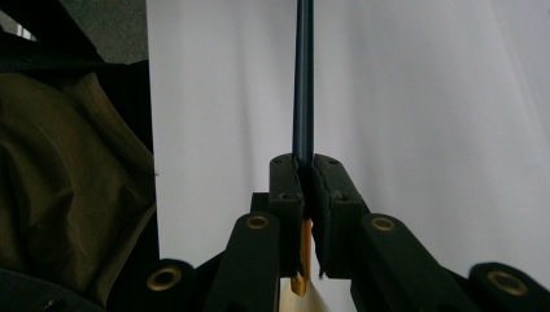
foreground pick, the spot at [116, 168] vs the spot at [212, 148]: The spot at [212, 148]
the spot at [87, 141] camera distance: 29.7 centimeters
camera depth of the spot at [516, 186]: 18.7 centimeters
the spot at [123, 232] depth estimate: 30.4 centimeters
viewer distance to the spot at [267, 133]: 21.6 centimeters
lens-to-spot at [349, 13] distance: 23.0 centimeters
